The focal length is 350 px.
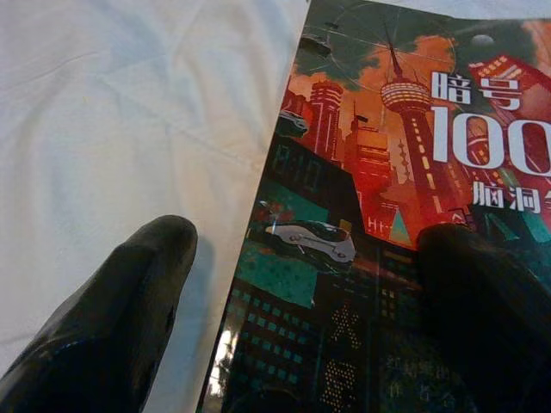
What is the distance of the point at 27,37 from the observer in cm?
17.2

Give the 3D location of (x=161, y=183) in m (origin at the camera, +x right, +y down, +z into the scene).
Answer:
(-0.042, -0.009, 0.125)

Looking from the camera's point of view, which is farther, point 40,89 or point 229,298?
point 40,89

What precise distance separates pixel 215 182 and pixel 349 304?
6.1 centimetres

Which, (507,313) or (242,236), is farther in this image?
(242,236)

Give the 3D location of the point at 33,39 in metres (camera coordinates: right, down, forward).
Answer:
(-0.122, -0.084, 0.171)

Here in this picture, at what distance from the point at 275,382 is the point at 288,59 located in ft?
0.414

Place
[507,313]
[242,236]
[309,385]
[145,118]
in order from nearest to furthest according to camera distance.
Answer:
[507,313], [309,385], [242,236], [145,118]

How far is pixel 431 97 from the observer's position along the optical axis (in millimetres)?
134

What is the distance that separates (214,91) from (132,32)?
6.5 cm

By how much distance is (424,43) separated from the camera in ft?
0.487

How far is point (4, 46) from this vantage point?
170mm

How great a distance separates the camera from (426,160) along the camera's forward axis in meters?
0.120

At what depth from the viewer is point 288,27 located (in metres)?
0.165

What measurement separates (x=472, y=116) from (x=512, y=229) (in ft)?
0.151

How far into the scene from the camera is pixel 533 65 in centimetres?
14.1

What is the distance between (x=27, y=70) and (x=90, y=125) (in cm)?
5.4

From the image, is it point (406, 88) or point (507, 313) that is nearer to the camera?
point (507, 313)

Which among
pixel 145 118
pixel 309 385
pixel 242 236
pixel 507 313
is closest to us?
pixel 507 313

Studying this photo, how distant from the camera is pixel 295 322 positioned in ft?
0.297

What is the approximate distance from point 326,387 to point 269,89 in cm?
11.0

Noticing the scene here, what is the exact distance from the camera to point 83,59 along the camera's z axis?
6.43 inches

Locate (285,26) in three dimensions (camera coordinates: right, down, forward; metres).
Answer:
(0.003, -0.087, 0.165)
